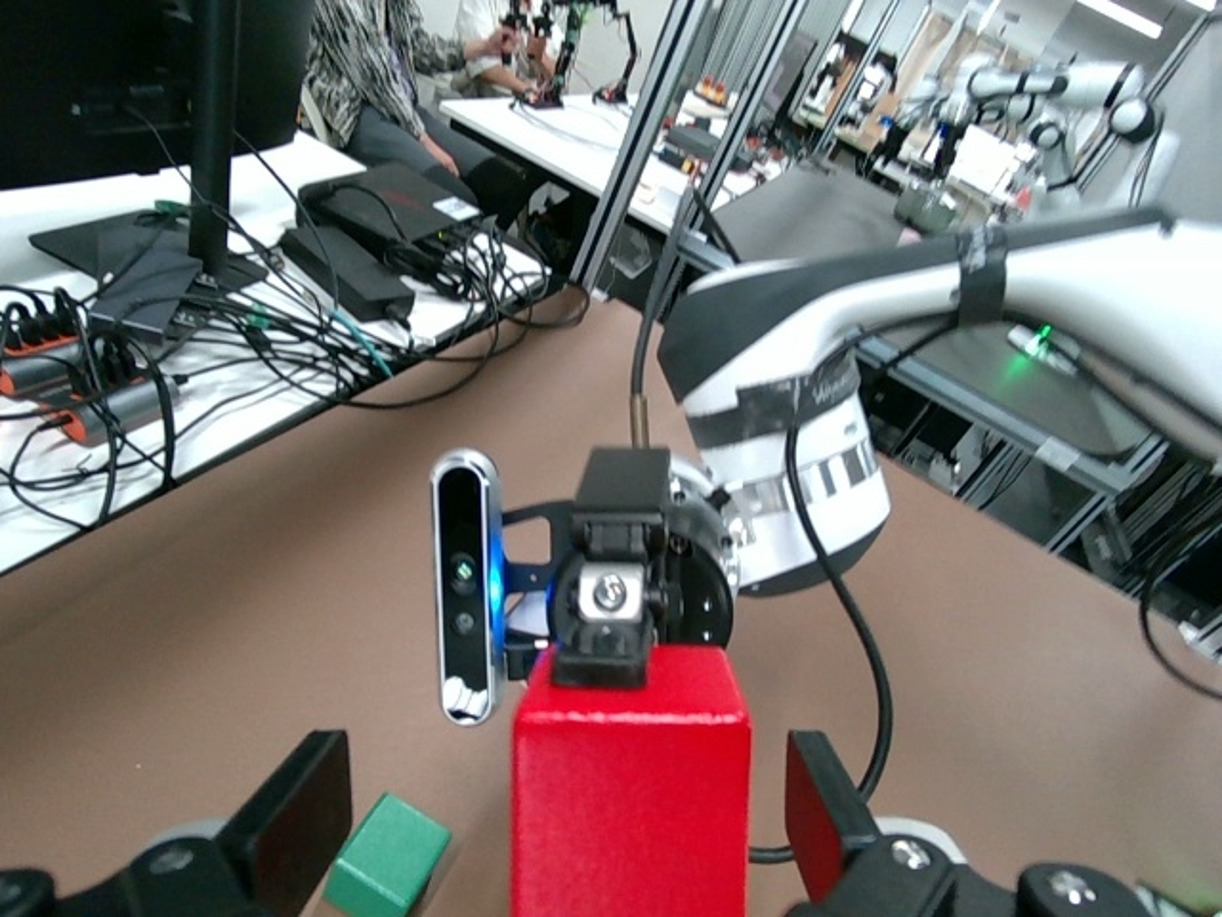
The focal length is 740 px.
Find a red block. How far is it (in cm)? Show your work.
Pixel: (631, 778)
Endpoints: (514, 781), (747, 781)
Size in pixels = 747 − 514 = 233 px
Physical size ≈ 5.7 cm
Depth = focal length × physical size / size in pixels = 740 × 5.7 / 233 = 18.1 cm
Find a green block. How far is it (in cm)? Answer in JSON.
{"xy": [384, 868], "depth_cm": 42.5}
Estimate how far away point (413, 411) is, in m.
0.867
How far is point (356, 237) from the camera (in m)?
1.088
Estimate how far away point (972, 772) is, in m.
0.759
